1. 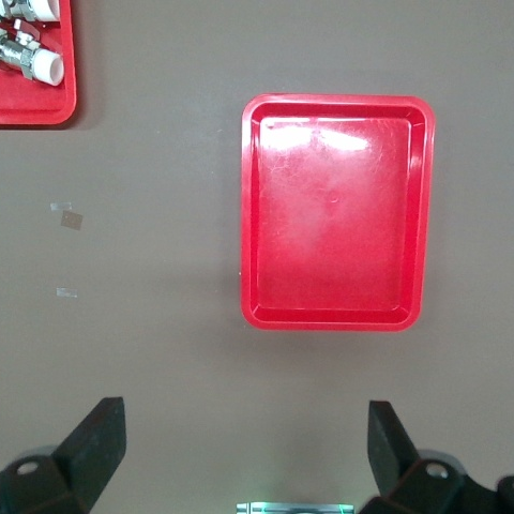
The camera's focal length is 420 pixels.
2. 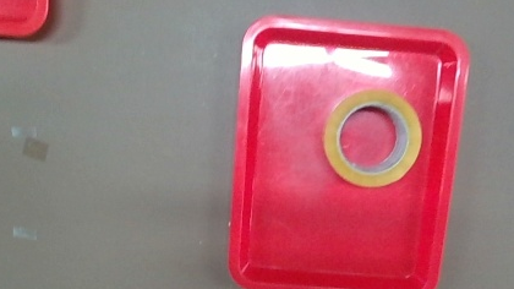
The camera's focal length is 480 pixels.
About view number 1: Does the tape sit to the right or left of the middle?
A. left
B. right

A

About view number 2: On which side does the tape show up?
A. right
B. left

A

